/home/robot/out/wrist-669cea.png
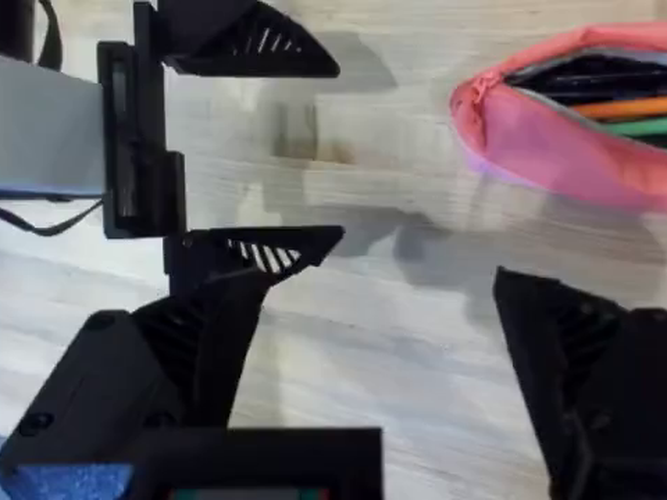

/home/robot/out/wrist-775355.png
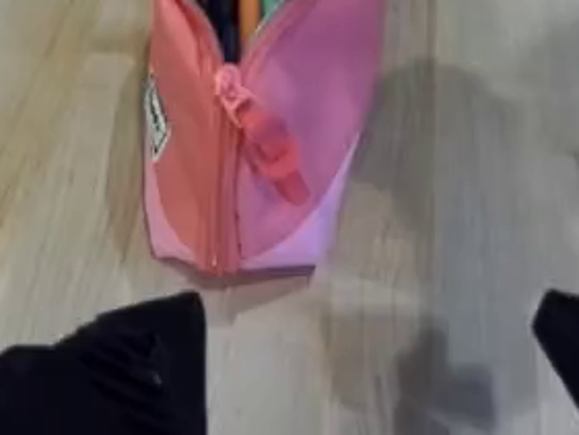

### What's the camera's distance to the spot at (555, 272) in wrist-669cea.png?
37.4 cm

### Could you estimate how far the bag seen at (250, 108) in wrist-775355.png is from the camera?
26.4 cm

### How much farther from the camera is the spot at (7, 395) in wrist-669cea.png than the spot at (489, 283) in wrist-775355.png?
27.1 cm

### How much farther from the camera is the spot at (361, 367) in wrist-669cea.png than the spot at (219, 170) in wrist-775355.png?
17.0 cm

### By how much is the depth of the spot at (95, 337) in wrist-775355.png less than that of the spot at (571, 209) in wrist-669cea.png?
20.2 cm

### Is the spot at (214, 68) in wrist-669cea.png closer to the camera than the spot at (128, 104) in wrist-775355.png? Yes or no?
Yes

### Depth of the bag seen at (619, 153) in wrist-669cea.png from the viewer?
27.4 cm

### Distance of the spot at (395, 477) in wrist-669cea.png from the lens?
44.8 cm

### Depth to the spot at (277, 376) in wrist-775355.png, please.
30.8 cm

